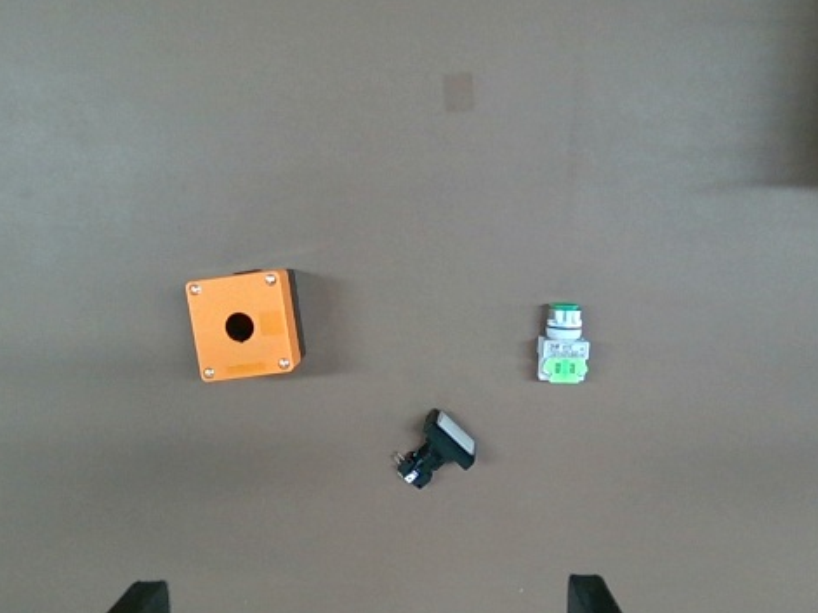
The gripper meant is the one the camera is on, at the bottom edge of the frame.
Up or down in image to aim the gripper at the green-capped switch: up
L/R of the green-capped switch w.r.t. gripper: right
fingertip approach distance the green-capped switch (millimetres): 382
